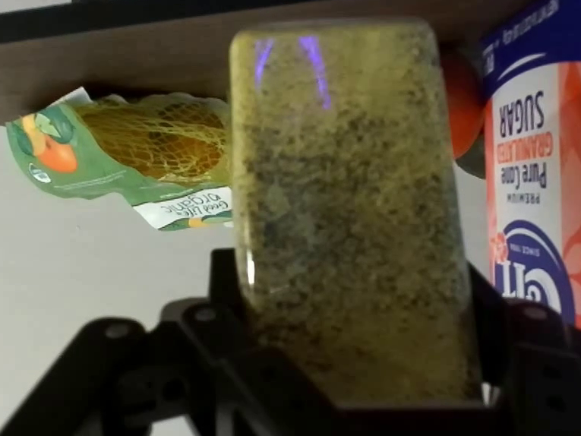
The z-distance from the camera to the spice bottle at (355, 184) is 14 cm.
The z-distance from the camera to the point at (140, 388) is 11 cm.
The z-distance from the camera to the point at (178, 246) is 63 cm.
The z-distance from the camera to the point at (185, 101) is 34 cm.
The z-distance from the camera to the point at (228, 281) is 14 cm.
